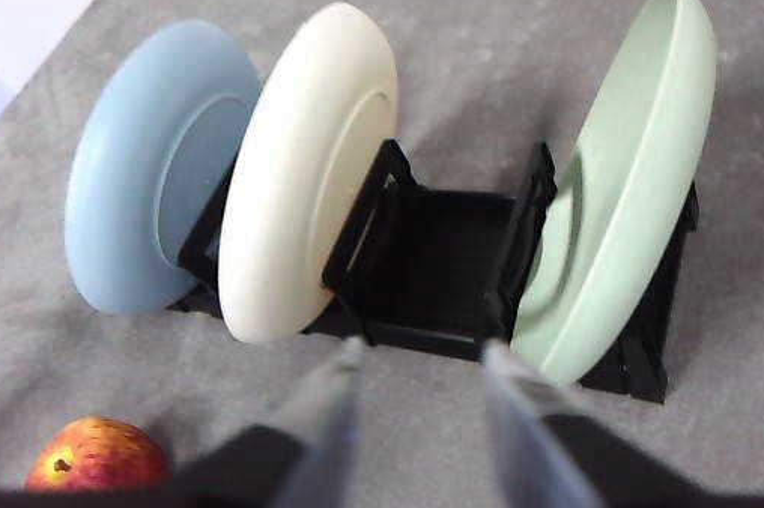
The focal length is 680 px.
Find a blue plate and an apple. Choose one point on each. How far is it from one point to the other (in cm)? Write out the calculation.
Blue plate: at (167, 120), depth ≈ 38.0 cm
Apple: at (98, 454), depth ≈ 38.7 cm
Difference across the image ≈ 19.3 cm
Depth difference = 38.7 − 38.0 = 0.7 cm
Straight-line distance = √(difference across the image² + depth difference²) = √(19.3² + 0.7²) = 19.3 cm
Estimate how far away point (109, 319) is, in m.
0.546
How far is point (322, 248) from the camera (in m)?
0.363
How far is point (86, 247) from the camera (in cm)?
37.6
